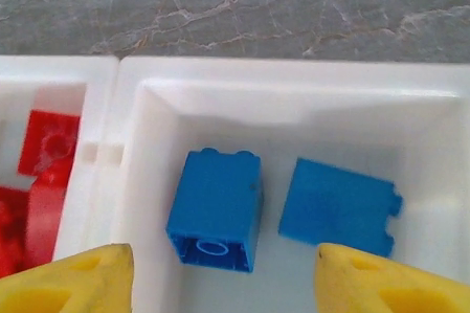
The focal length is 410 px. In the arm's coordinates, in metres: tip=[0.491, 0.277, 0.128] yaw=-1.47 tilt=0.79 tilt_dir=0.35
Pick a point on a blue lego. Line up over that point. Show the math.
Blue lego: at (338, 206)
Where the gripper would land: (277, 251)
Error right in the picture ≈ 0.028 m
Error up in the picture ≈ 0.017 m
Picture right, in the arm's axes = (cos(yaw), sin(yaw)) = (cos(-1.47), sin(-1.47)) = (0.101, -0.995)
Picture up, in the arm's axes = (-sin(yaw), cos(yaw)) = (0.995, 0.101)
Move = error right · picture right + error up · picture up = 0.028 · (0.101, -0.995) + 0.017 · (0.995, 0.101) = (0.020, -0.026) m
New position = tip + move = (0.491, 0.277) + (0.020, -0.026) = (0.511, 0.251) m
Distance to move = √(0.020² + (-0.026)²) = 0.033 m
Lined up before the move (within 0.02 m)? 0.033 ≥ 0.02, so no
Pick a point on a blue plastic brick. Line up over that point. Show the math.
Blue plastic brick: at (215, 213)
Where the gripper would land: (277, 251)
Error right in the picture ≈ -0.022 m
Error up in the picture ≈ 0.015 m
Picture right, in the arm's axes = (cos(yaw), sin(yaw)) = (cos(-1.47), sin(-1.47)) = (0.101, -0.995)
Picture up, in the arm's axes = (-sin(yaw), cos(yaw)) = (0.995, 0.101)
Move = error right · picture right + error up · picture up = -0.022 · (0.101, -0.995) + 0.015 · (0.995, 0.101) = (0.013, 0.023) m
New position = tip + move = (0.491, 0.277) + (0.013, 0.023) = (0.504, 0.300) m
Distance to move = √(0.013² + 0.023²) = 0.026 m
Lined up before the move (within 0.02 m)? 0.026 ≥ 0.02, so no
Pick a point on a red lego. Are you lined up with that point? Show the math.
Red lego: at (49, 141)
Where the gripper would land: (277, 251)
Error right in the picture ≈ -0.103 m
Error up in the picture ≈ 0.050 m
Picture right, in the arm's axes = (cos(yaw), sin(yaw)) = (cos(-1.47), sin(-1.47)) = (0.101, -0.995)
Picture up, in the arm's axes = (-sin(yaw), cos(yaw)) = (0.995, 0.101)
Move = error right · picture right + error up · picture up = -0.103 · (0.101, -0.995) + 0.050 · (0.995, 0.101) = (0.039, 0.108) m
New position = tip + move = (0.491, 0.277) + (0.039, 0.108) = (0.530, 0.385) m
Distance to move = √(0.039² + 0.108²) = 0.115 m
Lined up (within 0.02 m)? 0.115 ≥ 0.02, so no
